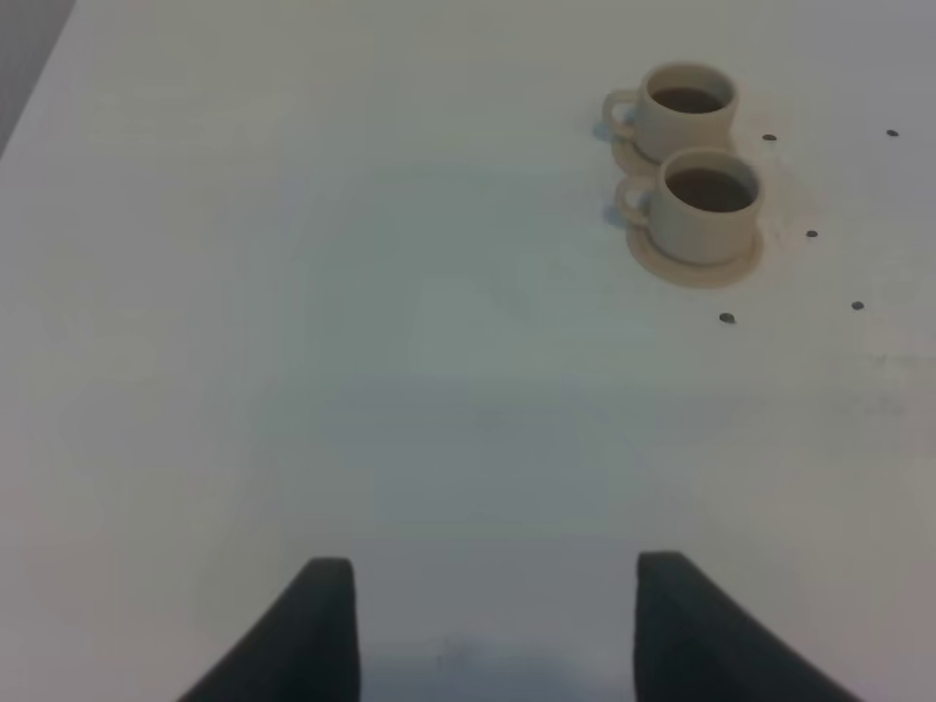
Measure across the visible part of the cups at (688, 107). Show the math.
Actual size ≈ 6.3 cm
Opposite edges: (609, 125), (738, 97)
Size in pixels = √((738 − 609)² + (125 − 97)²) = 132 px
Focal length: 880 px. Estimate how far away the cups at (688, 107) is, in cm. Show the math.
Distance from the camera = focal length × actual size / size in pixels = 880 × 6.3 / 132 = 42.0 cm
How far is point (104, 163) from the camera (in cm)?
43.2
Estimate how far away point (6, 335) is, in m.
0.371
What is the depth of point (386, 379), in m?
0.362
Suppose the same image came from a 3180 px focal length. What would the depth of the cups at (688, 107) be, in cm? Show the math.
Distance from the camera = focal length × actual size / size in pixels = 3180 × 6.3 / 132 = 151.8 cm
